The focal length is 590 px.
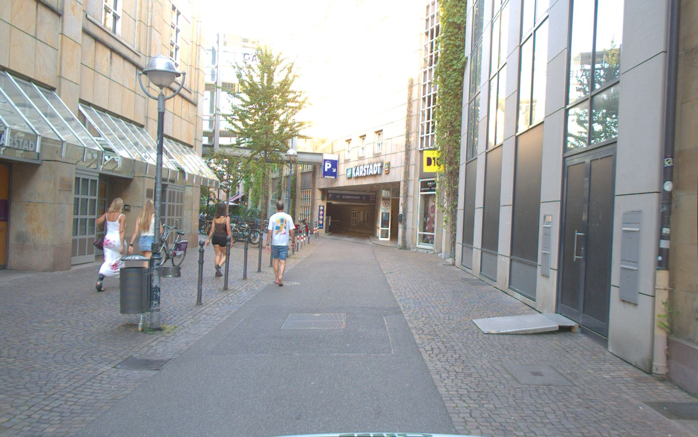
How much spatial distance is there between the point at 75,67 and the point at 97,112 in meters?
1.57

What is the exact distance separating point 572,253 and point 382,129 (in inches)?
962

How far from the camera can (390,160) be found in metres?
31.1

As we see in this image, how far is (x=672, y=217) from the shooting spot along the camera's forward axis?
5786mm

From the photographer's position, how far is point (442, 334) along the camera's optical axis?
7.83 m

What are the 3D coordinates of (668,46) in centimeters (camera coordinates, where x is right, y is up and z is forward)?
(321, 164, 600)

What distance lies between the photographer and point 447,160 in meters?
19.7

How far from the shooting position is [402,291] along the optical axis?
479 inches

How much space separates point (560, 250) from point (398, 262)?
11.1 meters

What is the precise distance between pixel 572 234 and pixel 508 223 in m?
3.70

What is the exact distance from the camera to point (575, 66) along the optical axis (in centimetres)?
885

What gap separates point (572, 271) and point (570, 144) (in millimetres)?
1844

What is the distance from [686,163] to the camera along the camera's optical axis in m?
5.81

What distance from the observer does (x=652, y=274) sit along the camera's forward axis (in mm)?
6081

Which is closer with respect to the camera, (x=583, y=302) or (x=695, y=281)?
(x=695, y=281)

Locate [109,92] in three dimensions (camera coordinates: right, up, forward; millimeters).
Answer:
(-6493, 3080, 15559)

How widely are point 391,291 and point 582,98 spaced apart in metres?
5.41

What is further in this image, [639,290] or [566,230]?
[566,230]

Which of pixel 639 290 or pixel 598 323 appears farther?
pixel 598 323

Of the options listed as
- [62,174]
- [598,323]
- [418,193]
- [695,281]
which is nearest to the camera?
[695,281]

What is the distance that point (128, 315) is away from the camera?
8655mm

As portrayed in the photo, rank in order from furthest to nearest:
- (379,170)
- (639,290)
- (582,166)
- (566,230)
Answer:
1. (379,170)
2. (566,230)
3. (582,166)
4. (639,290)

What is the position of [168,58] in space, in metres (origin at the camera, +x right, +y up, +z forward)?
(-2.49, 2.00, 7.86)
